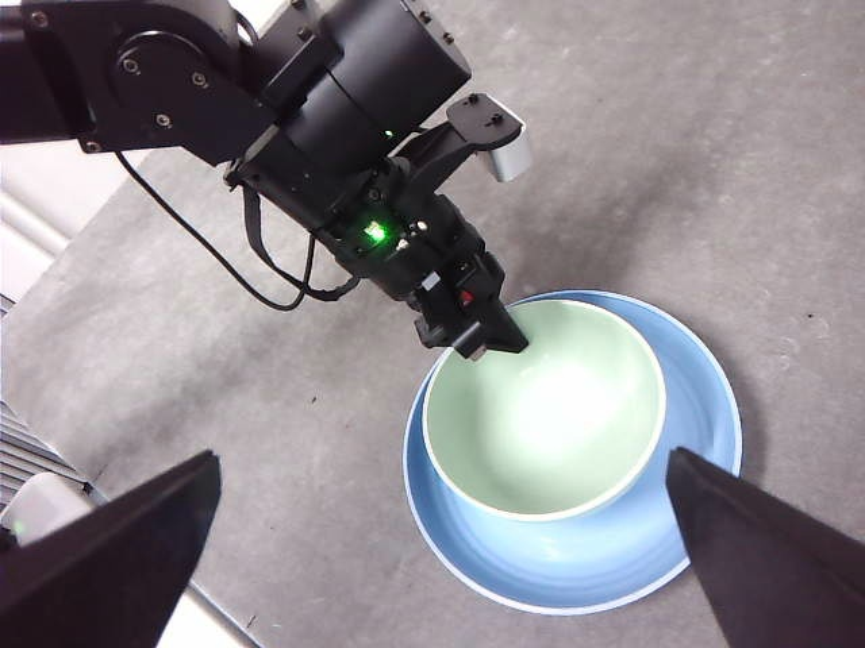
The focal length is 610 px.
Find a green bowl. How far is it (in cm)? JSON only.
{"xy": [542, 432], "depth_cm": 37.4}
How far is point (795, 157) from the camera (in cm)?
42.4
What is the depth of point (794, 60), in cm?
47.0
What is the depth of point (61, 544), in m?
0.085
